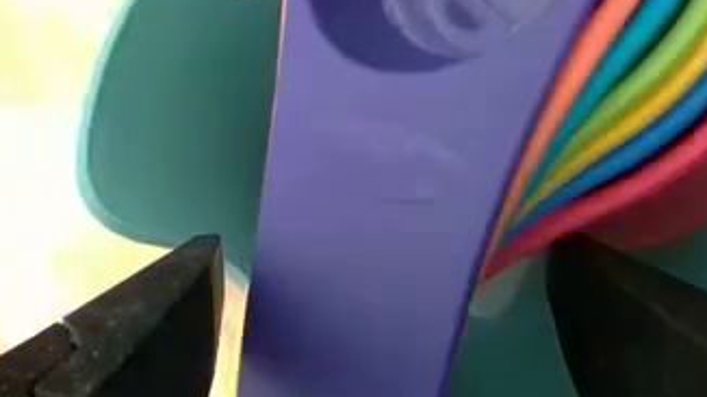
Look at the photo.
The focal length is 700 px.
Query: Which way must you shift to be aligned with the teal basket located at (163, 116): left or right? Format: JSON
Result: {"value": "left"}
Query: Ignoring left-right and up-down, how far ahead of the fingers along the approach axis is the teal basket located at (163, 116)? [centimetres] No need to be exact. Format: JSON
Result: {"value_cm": 4}
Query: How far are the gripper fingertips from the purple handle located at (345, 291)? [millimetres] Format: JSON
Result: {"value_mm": 17}
